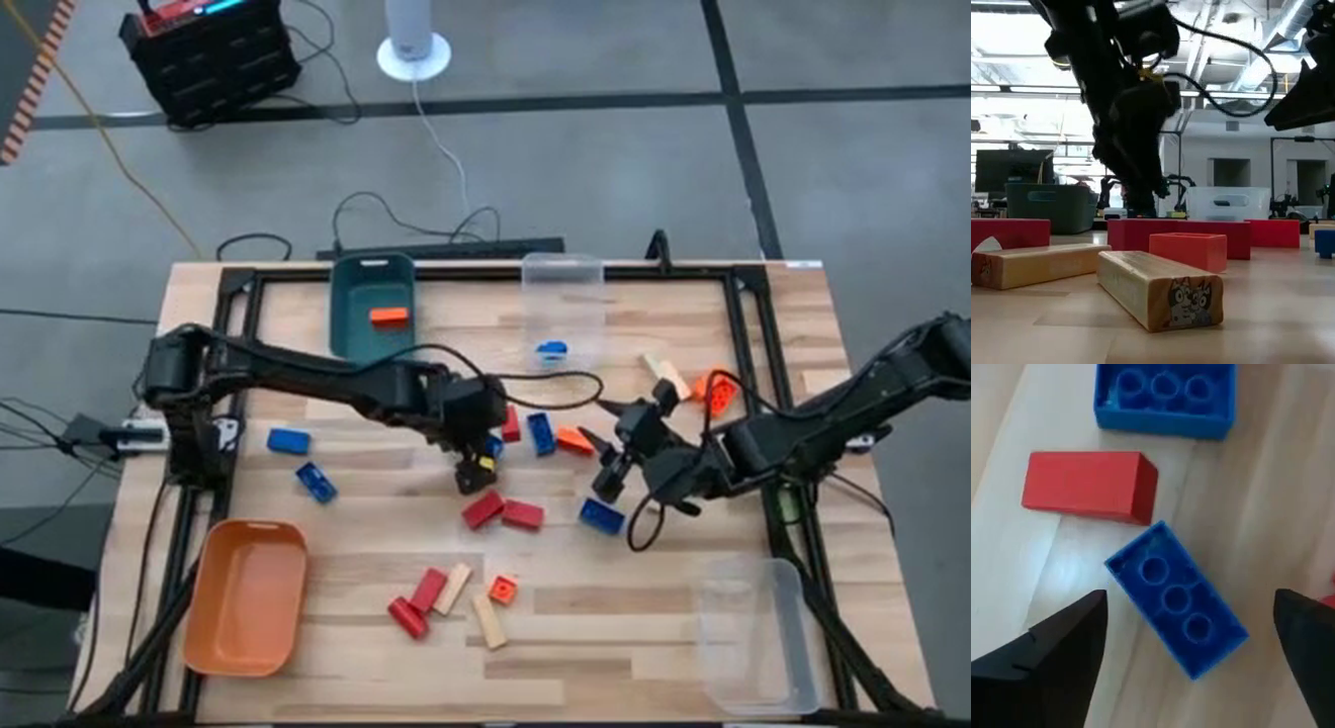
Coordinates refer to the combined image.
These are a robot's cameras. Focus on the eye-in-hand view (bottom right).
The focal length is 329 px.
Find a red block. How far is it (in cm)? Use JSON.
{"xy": [1089, 486], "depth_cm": 14.9}
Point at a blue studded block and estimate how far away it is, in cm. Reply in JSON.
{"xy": [1175, 599], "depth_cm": 14.5}
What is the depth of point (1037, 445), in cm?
16.5
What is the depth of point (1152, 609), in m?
0.143
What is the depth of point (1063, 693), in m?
0.071
